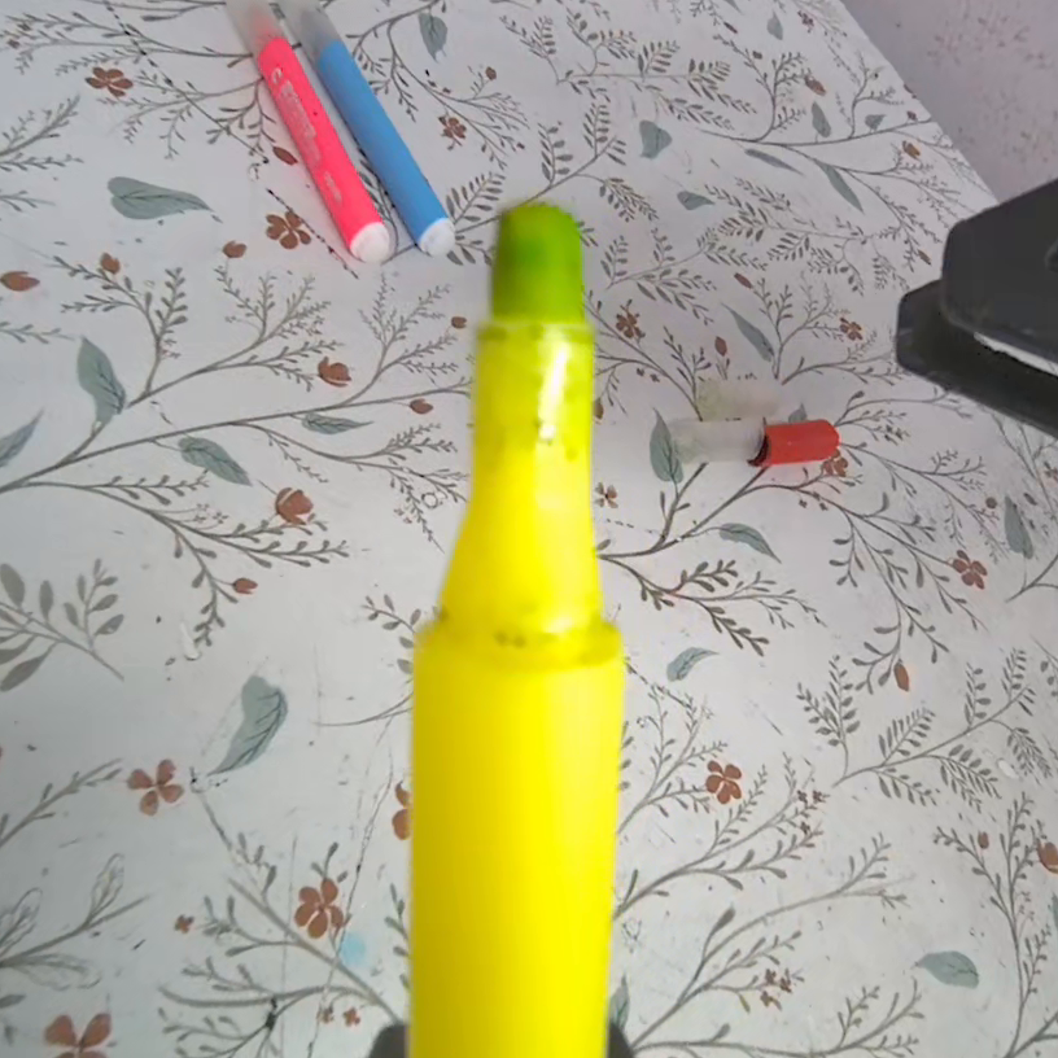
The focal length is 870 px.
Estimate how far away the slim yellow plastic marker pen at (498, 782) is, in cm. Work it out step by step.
Real span ~ 1.4 cm
Opposite edges: (412, 781), (617, 784)
Apparent span = sqrt((617 - 412)**2 + (784 - 781)**2) = 205 px
Distance = focal length * real span / apparent span = 870 * 1.4 / 205 = 5.9 cm
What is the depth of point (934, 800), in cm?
31.7
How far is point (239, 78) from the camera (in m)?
0.34
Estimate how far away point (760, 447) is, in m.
0.36
